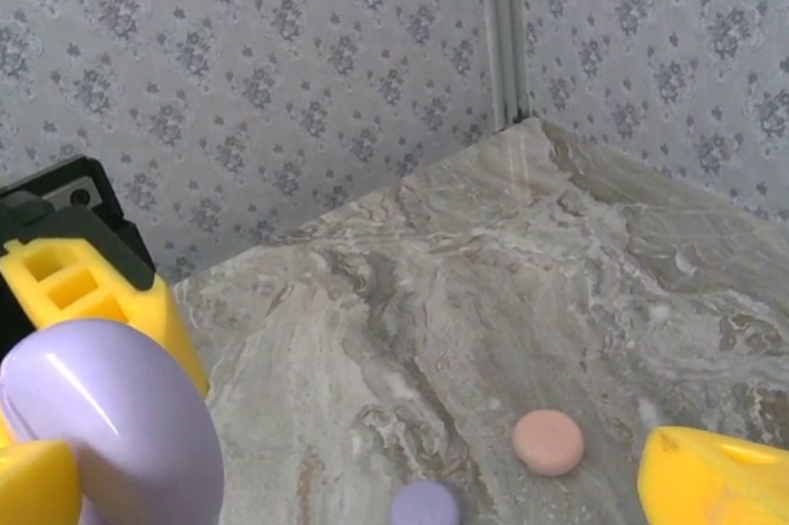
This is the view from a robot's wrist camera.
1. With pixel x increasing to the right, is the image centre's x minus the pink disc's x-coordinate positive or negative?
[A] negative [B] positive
[A] negative
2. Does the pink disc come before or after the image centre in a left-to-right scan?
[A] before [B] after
[B] after
